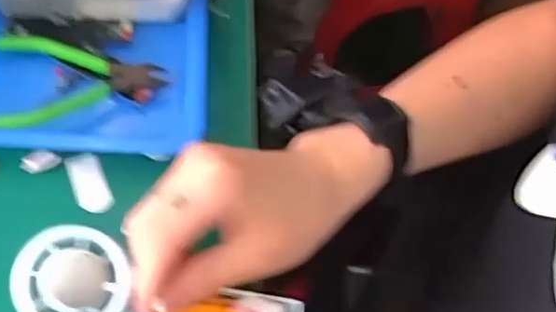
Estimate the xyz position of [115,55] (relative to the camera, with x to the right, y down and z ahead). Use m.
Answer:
(-0.118, -0.072, 0.406)

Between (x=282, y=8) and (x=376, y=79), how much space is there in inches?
12.35

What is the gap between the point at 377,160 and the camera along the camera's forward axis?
34.8 centimetres

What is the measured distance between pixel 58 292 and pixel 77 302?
0.036 feet

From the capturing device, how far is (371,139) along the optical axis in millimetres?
356

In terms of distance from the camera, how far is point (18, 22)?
39.8 cm

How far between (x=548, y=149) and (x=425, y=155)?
67 mm

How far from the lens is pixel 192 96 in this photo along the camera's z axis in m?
0.405

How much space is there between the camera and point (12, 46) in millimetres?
386

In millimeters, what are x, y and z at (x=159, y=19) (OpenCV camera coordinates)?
(-90, -102, 426)

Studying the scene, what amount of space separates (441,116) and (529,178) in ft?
0.200

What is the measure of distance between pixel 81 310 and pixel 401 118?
0.212 meters

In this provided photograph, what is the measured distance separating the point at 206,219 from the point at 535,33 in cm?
25.7

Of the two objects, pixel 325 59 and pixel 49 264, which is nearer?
pixel 49 264

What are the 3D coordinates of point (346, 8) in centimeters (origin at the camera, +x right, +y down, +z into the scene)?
(9.5, -22.4, 91.9)

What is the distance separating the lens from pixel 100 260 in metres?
0.297

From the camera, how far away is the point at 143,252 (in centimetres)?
28.4

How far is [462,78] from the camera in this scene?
399 mm

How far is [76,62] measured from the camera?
391mm
